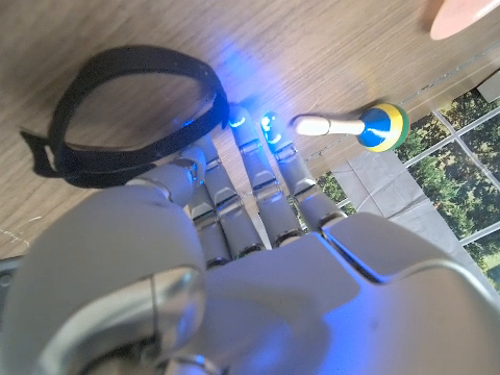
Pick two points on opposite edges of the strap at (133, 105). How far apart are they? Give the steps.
Physical span ≈ 9.8 cm
Endpoints: (34, 162), (206, 64)
Span in pixels = √((206 − 34)² + (162 − 64)²) = 198 px
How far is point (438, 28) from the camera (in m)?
0.177
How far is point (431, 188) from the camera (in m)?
0.558
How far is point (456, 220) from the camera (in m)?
0.535
